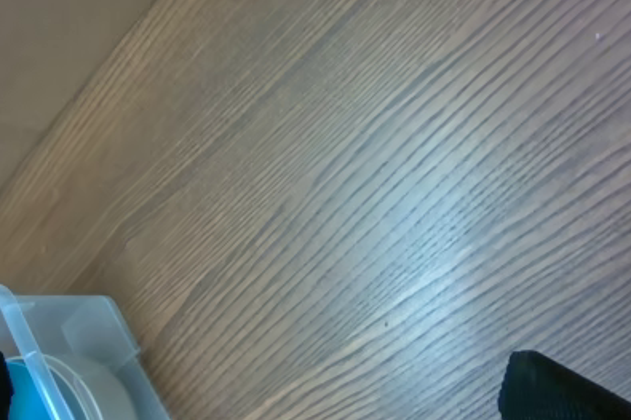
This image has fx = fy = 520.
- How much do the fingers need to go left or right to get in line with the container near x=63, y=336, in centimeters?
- 17.7 cm left
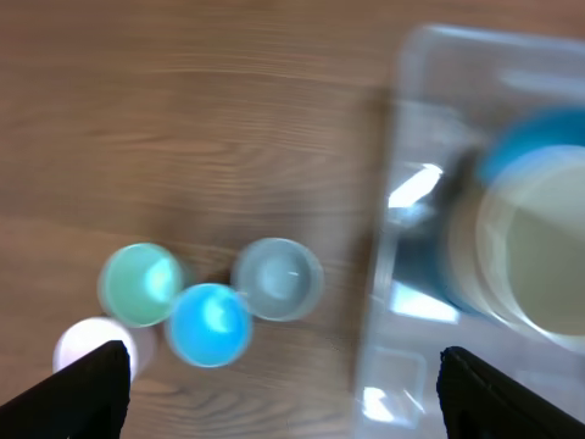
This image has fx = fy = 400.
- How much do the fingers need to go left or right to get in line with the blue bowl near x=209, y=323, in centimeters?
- 8.2 cm left
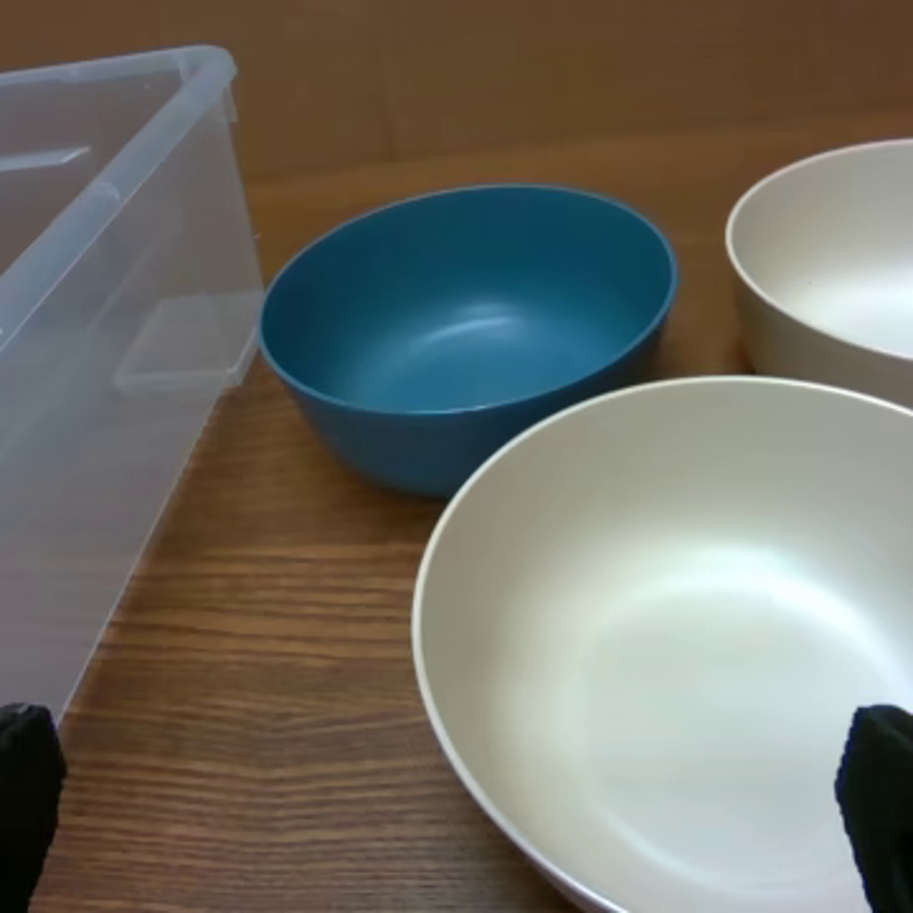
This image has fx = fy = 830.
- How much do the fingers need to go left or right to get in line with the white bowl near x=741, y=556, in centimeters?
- 10.0 cm right
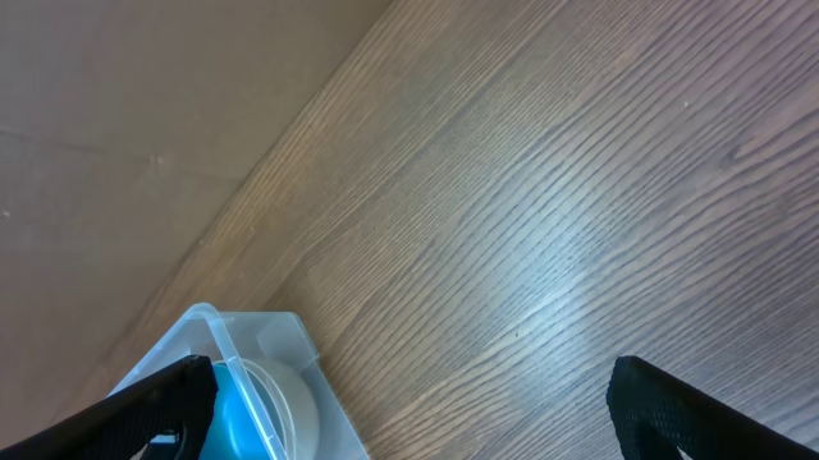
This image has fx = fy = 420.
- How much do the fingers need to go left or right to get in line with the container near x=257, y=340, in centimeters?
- 17.7 cm left
